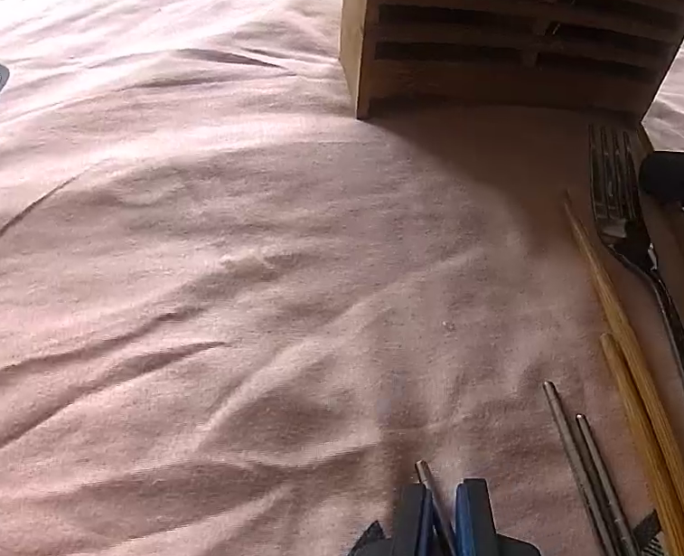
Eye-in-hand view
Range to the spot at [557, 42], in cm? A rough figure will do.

20 centimeters

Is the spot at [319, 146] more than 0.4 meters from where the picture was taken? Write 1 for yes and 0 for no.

0

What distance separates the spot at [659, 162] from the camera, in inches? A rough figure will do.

8 inches

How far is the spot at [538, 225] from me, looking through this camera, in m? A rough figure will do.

0.18 meters

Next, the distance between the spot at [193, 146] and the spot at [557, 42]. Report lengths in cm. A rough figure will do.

15 centimeters

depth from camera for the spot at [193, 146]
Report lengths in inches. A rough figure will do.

8 inches

